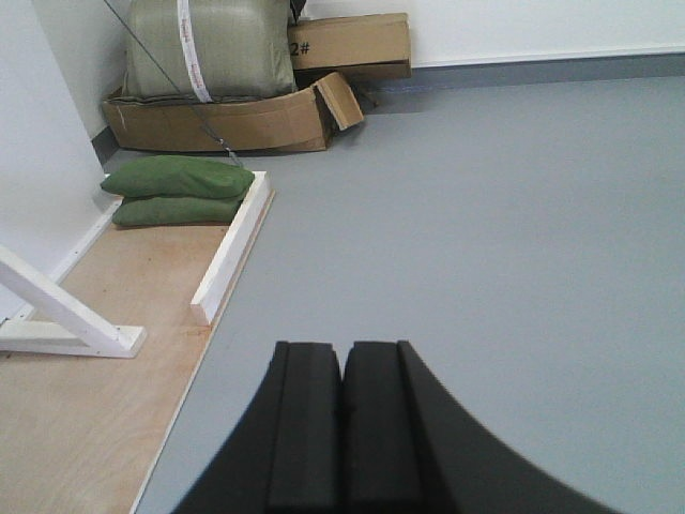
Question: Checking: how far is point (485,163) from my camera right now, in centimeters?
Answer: roughly 188.8cm

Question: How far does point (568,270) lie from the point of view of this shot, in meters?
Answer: roughly 1.407m

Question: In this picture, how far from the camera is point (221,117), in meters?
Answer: roughly 2.032m

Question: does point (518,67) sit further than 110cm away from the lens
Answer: yes

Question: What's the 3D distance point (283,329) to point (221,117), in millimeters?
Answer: roughly 1021mm

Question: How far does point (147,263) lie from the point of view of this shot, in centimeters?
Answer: roughly 162.0cm

